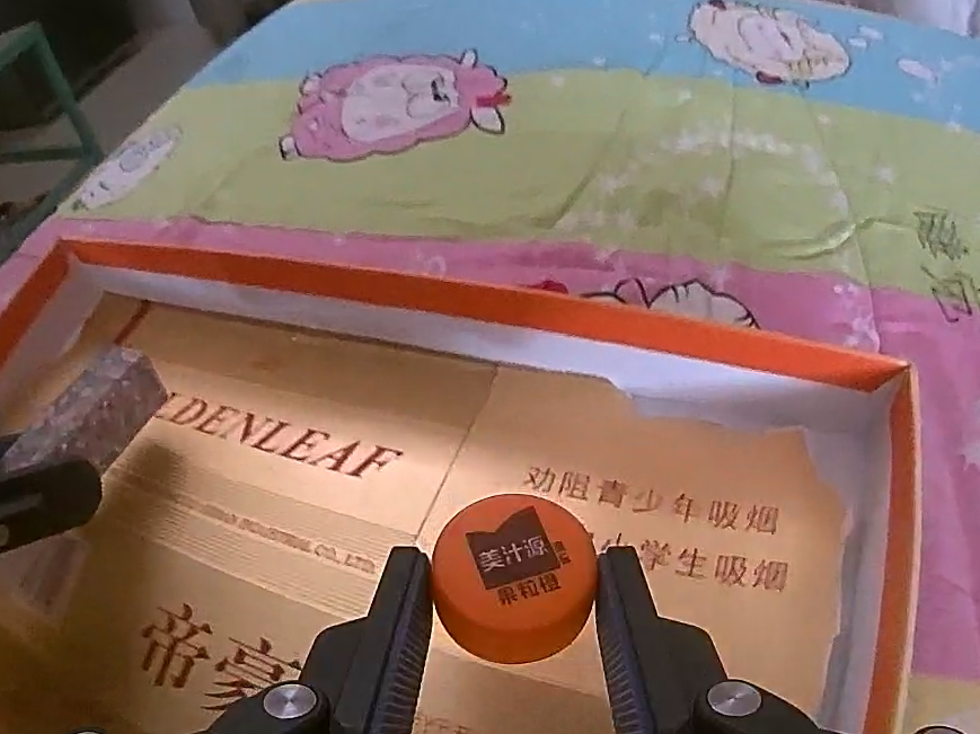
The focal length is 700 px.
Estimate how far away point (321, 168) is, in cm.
28.8
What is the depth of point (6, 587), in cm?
16.8
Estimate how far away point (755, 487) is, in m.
0.165
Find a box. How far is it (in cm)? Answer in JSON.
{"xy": [893, 519], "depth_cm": 13.7}
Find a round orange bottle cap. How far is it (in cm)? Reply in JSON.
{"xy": [515, 592], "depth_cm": 11.1}
